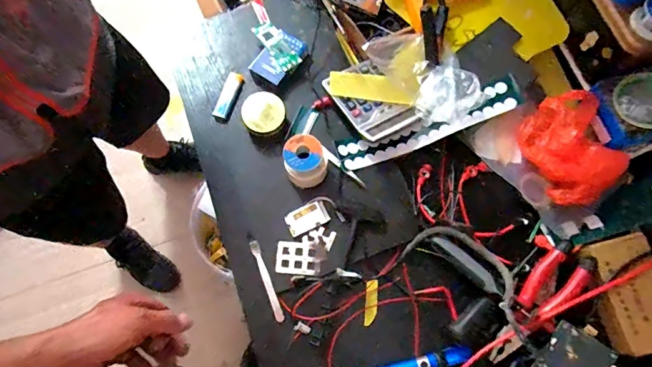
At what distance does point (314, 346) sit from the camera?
1.900ft

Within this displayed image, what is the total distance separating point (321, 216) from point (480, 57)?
1.159ft

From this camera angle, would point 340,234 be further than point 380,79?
No

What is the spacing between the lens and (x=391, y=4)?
27.16 inches

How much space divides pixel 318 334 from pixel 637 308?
0.438 metres

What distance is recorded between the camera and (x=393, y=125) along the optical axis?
0.636 meters

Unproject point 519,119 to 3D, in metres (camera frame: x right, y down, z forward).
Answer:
(0.292, -0.097, 0.632)

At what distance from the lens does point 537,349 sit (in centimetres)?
55.3

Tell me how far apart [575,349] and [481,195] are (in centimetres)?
23.6

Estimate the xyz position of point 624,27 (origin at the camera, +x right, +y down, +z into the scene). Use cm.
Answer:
(40.9, -21.4, 57.4)

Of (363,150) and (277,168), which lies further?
(277,168)

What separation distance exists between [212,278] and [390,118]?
2.985ft

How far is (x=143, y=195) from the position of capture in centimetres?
134.8

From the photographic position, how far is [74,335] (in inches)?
15.84

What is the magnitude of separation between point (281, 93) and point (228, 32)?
0.159m

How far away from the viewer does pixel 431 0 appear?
0.619m

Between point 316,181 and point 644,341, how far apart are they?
19.42 inches

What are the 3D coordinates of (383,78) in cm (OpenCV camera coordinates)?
(9.3, -16.9, 67.5)

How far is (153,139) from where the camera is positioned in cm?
130.4

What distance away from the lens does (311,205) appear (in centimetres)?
61.6

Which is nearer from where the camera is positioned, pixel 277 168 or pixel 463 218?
pixel 463 218
